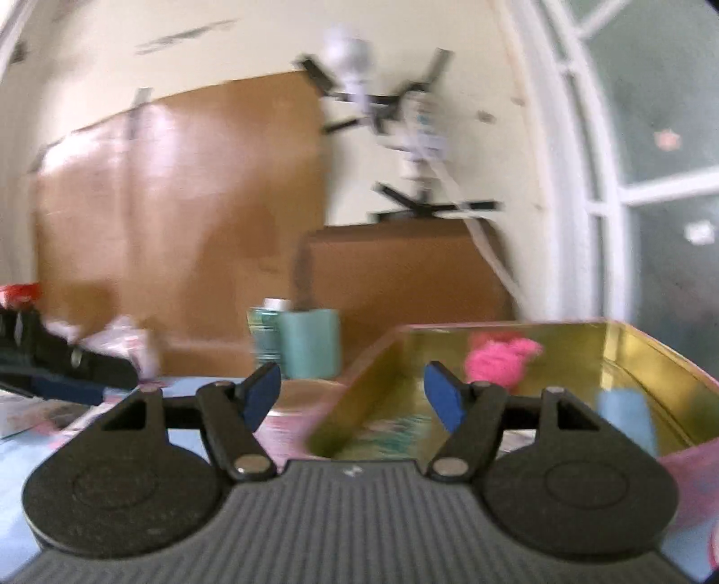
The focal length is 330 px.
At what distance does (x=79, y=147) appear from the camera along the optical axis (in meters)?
0.514

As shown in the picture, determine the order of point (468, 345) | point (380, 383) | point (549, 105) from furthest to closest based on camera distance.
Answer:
point (549, 105) > point (468, 345) > point (380, 383)

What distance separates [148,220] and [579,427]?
65.7 centimetres

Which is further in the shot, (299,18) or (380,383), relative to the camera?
(299,18)

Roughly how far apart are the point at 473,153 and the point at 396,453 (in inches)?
20.15

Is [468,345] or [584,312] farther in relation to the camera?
[584,312]

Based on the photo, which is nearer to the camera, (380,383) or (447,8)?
(380,383)

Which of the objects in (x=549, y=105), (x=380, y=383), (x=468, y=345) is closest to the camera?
(x=380, y=383)

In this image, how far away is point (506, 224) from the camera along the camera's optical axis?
540 mm

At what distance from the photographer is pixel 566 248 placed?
499 millimetres

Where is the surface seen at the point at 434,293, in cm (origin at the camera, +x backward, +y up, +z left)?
(-51.5, -1.2, -13.2)

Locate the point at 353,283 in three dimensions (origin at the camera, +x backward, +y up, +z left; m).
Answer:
(-0.519, 0.004, -0.005)

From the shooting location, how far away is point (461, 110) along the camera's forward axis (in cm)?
52.4

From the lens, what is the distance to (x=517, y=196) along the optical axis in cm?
53.5

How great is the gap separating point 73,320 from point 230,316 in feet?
1.356

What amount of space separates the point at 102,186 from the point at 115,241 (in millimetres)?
126

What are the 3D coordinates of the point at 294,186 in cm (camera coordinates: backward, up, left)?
(-51.7, 16.1, 9.1)

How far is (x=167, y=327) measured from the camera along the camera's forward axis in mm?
549

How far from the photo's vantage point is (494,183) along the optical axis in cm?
53.5

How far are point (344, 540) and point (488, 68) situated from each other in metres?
0.722

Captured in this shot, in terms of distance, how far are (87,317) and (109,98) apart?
0.493 meters

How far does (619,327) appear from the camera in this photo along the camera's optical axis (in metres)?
0.306

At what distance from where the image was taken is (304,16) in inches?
19.86
